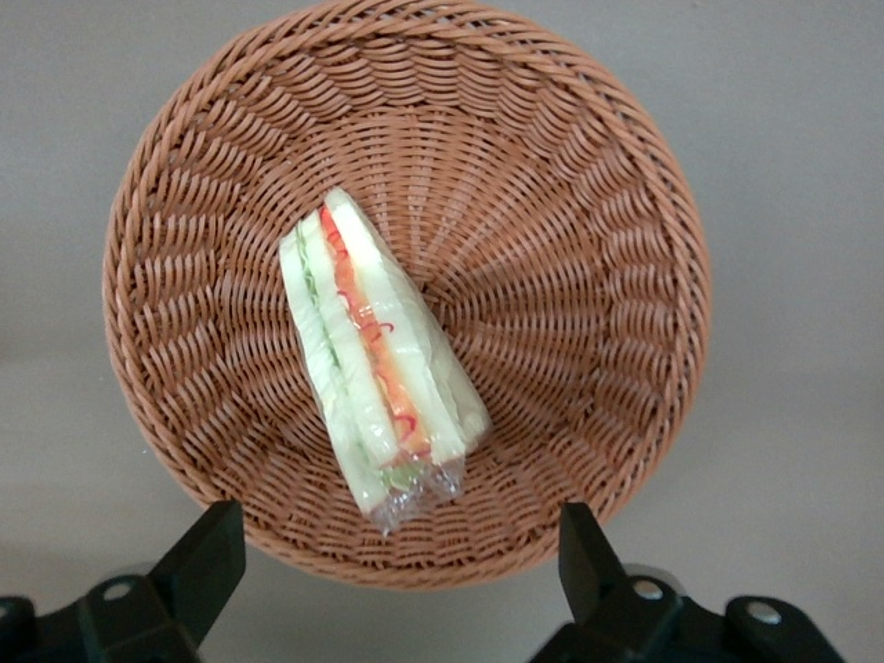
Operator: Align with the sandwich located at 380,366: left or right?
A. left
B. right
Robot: A
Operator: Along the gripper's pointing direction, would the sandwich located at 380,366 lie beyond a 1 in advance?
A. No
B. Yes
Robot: B
